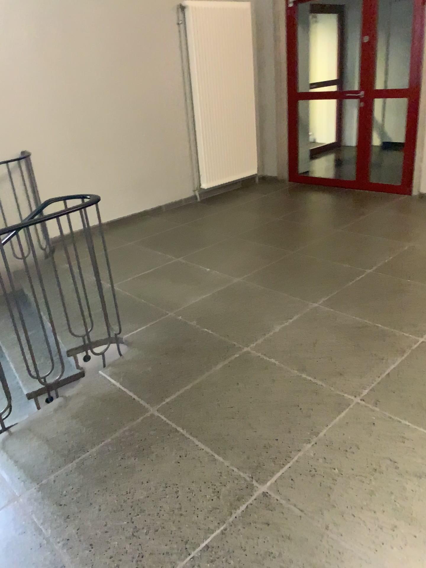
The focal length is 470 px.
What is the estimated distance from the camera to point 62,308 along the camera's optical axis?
250 centimetres

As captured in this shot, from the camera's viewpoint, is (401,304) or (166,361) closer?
(166,361)

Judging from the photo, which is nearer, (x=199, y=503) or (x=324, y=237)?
(x=199, y=503)

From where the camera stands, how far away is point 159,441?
2072 millimetres

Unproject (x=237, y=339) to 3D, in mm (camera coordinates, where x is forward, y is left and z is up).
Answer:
(2783, -149, -364)

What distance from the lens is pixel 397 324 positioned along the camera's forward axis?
277 cm

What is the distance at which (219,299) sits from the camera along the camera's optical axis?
327cm

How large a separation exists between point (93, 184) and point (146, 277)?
1.63 meters

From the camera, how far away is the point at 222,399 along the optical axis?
2.30 m

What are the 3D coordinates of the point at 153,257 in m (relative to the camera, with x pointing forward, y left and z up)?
(4.11, 0.51, 0.18)

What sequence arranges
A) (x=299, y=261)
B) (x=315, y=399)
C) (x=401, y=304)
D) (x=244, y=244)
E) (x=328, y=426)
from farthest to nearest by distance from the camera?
(x=244, y=244), (x=299, y=261), (x=401, y=304), (x=315, y=399), (x=328, y=426)

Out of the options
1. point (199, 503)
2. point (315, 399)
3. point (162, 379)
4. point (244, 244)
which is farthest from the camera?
point (244, 244)

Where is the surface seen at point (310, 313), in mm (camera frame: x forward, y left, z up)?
(2990, -624, -222)

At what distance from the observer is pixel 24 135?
4.25m

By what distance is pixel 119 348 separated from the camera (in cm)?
280

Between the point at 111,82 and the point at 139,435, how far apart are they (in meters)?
3.78

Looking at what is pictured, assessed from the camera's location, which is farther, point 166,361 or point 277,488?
point 166,361

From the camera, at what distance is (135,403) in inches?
91.5

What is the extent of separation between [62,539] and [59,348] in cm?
127

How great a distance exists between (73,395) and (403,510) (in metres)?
1.60

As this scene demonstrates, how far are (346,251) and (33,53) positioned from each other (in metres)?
3.21

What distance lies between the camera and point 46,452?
2.06m

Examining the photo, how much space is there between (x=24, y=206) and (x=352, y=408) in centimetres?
346
